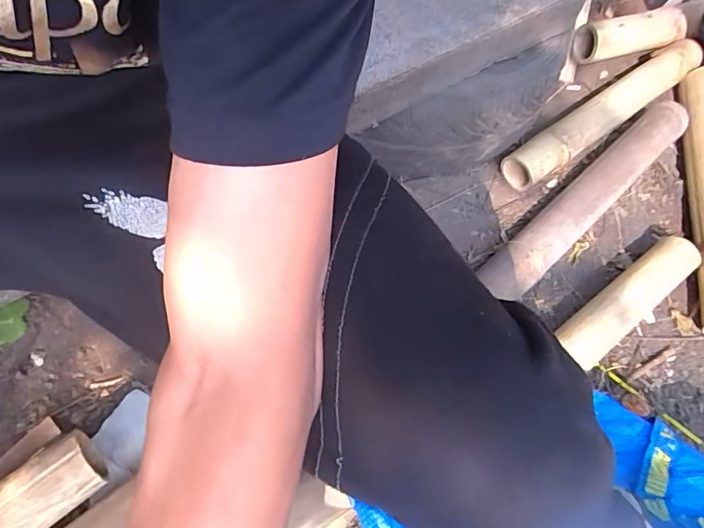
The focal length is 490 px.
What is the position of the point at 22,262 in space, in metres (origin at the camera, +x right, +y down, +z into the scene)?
(-0.237, 0.000, 0.357)

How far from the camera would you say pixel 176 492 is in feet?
0.691

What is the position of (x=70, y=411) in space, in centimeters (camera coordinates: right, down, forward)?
(-37.8, 19.9, 66.1)

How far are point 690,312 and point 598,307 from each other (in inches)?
5.85

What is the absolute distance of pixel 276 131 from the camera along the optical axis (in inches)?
7.39

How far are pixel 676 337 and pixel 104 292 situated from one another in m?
0.776

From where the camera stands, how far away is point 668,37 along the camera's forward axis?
0.915 metres

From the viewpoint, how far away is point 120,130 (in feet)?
1.079

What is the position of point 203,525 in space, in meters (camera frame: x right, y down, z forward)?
(-0.062, 0.109, 0.203)

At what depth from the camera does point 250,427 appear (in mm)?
206

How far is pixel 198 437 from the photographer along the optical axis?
0.698ft

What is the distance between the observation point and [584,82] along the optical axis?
0.981m

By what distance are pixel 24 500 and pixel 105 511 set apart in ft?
0.264

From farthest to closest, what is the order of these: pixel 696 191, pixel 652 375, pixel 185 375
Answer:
pixel 696 191 → pixel 652 375 → pixel 185 375

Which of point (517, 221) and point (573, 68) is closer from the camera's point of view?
point (517, 221)

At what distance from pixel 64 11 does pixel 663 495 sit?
2.134ft

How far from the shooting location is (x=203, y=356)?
0.696 feet

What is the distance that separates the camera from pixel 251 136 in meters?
0.183

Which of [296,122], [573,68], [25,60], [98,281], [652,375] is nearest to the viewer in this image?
[296,122]

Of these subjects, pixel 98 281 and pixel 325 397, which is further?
pixel 98 281

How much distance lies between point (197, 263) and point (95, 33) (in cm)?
13.8

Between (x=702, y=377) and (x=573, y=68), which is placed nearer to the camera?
(x=702, y=377)

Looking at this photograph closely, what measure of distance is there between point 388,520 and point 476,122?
1.724 feet
